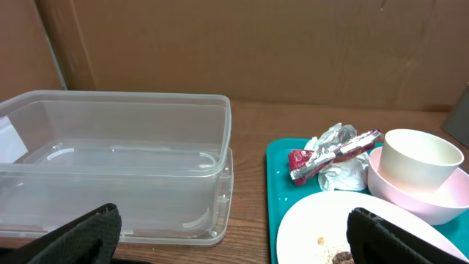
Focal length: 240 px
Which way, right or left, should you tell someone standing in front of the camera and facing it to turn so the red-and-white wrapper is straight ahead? Left
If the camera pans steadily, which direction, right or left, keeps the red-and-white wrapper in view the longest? Right
